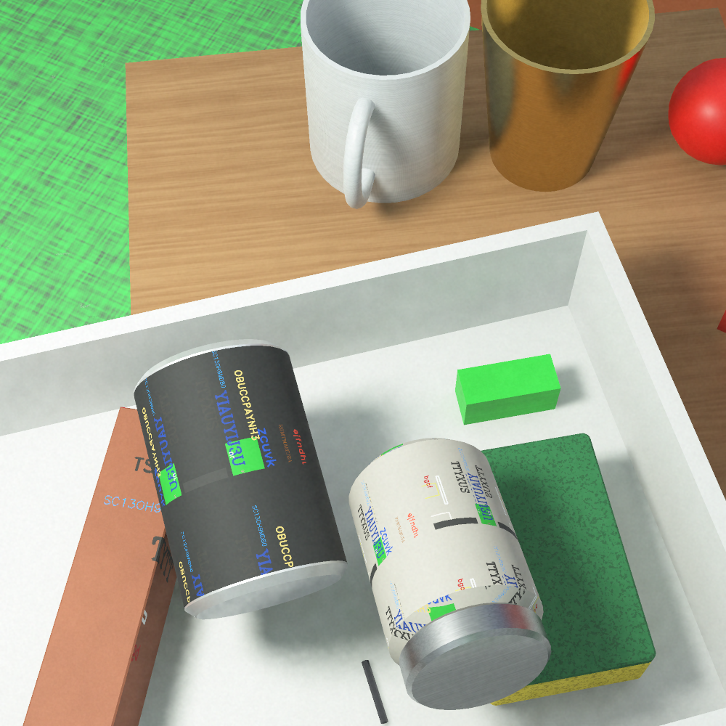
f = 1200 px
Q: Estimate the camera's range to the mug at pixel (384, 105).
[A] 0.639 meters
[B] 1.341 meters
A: [A]
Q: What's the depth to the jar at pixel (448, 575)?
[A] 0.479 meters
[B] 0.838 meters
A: [A]
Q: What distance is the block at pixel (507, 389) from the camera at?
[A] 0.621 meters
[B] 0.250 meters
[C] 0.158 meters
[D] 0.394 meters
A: [A]
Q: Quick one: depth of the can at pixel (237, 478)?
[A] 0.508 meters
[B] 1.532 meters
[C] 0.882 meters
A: [A]
